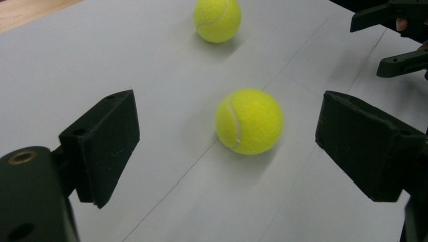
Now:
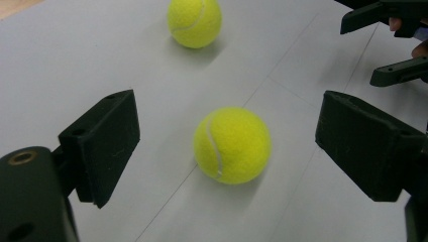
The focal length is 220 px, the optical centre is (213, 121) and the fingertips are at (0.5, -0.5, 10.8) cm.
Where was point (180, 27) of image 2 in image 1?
[204, 23]
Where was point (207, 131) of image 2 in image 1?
[229, 106]
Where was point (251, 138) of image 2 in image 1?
[267, 112]
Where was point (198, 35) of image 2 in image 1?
[220, 31]
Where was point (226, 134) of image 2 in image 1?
[246, 107]
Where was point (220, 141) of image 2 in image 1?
[240, 113]
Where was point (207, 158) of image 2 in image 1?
[228, 128]
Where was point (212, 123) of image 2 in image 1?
[233, 99]
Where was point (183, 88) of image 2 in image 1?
[204, 76]
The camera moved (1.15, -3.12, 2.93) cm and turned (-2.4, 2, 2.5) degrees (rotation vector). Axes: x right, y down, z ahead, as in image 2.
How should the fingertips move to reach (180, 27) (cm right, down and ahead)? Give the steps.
In image 1: (204, 23)
Lens distortion: small
Corrected for the turn = (204, 23) rotated by (2.4, -2, -2.5) degrees = (191, 12)
Disparity in y = 12 - 27 = -15 px
Pixels from centre = 12 - 121 = -109 px
Depth = (focal length × move down - pixels from centre × move ahead) / disparity = (220 × (-3.12) - (-109) × 2.93) / (-15) = (-686.4 - (-319.37)) / (-15) = -367.03 / (-15) = 24.5 cm
Right of the camera = (x - centre x) × depth / focal length = (180 - 213) × 24.5 / 220 = -3.7 cm
Down from the camera = (y - centre y) × depth / focal length = (27 - 121) × 24.5 / 220 = -10.5 cm
From the fingertips = (right, down, depth) - fingertips = (-3.7, -10.5, 24.5) - (0.5, -0.5, 10.8) = (-4.2, -10.0, 13.7) cm
Between the fingers? no
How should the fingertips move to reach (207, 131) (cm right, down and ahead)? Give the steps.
In image 1: (229, 106)
Lens distortion: small
Corrected for the turn = (229, 106) rotated by (2.4, -2, -2.5) degrees = (220, 96)
Disparity in y = 96 - 131 = -35 px
Pixels from centre = 96 - 121 = -25 px
Depth = (focal length × move down - pixels from centre × move ahead) / disparity = (220 × (-3.12) - (-25) × 2.93) / (-35) = (-686.4 - (-73.25)) / (-35) = -613.15 / (-35) = 17.5 cm
Right of the camera = (x - centre x) × depth / focal length = (207 - 213) × 17.5 / 220 = -0.5 cm
Down from the camera = (y - centre y) × depth / focal length = (131 - 121) × 17.5 / 220 = 0.8 cm
From the fingertips = (right, down, depth) - fingertips = (-0.5, 0.8, 17.5) - (0.5, -0.5, 10.8) = (-1.0, 1.3, 6.7) cm
Between the fingers? no
